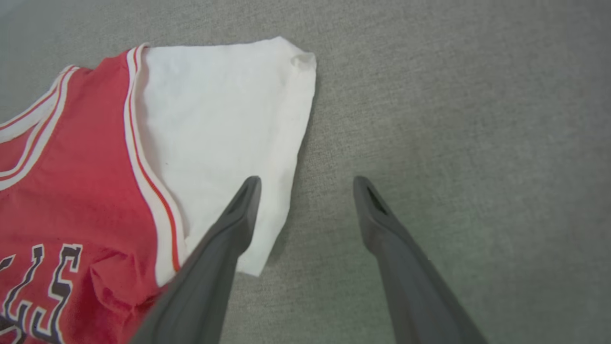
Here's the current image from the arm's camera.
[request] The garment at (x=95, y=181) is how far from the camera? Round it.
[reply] around 15 centimetres
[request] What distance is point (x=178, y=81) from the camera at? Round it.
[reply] around 15 centimetres
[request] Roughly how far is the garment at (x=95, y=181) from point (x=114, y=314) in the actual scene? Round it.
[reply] around 8 centimetres
